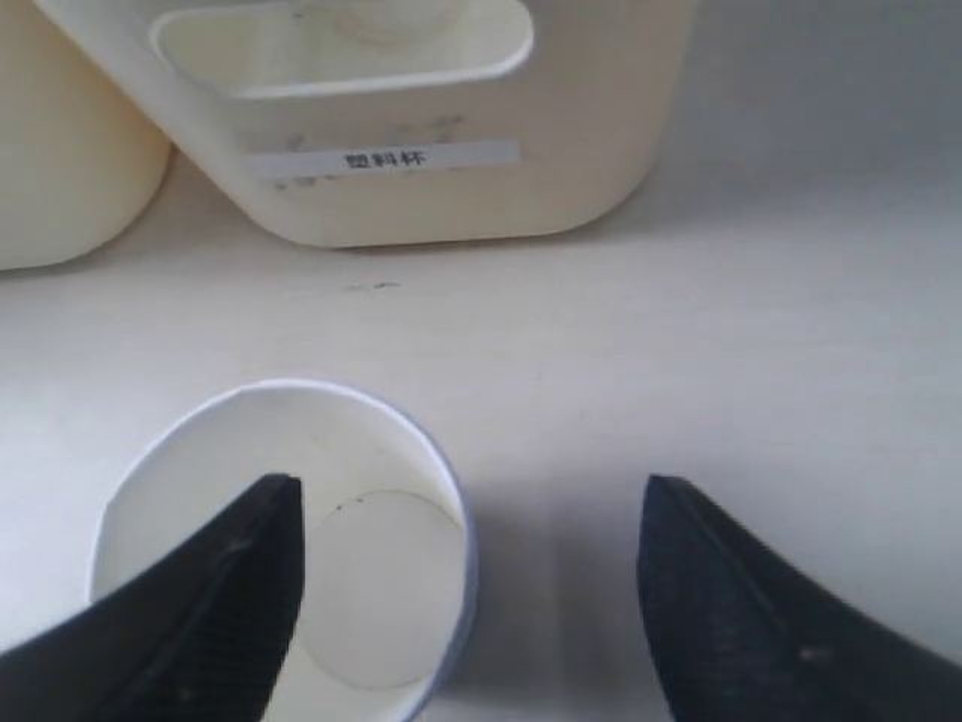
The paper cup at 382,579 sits 11 centimetres from the gripper's fingertips.
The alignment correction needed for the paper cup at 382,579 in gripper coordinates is 3 centimetres left and 7 centimetres down.
